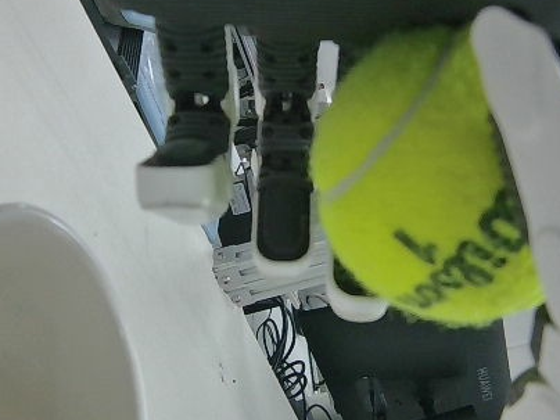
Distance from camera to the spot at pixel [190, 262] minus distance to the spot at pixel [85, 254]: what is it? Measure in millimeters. 377 mm
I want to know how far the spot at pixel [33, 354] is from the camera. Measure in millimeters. 240 mm
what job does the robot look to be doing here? Holding a tennis ball, maybe to place it
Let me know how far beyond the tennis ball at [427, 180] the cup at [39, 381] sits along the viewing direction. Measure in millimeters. 139 mm
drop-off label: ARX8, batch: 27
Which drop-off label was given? The drop-off label is ARX8.
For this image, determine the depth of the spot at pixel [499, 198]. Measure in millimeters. 97 mm
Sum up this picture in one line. A close-up of a robot hand gripping a tennis ball beside a white tabletop, with cables and metal framing in the background.
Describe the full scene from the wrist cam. A robotic hand with black and white fingers is holding a yellow-green ball with dark lettering on it. A white round container sits on a white surface at the left. Below the table edge there are metal framing, tangled black cables and some dark equipment.
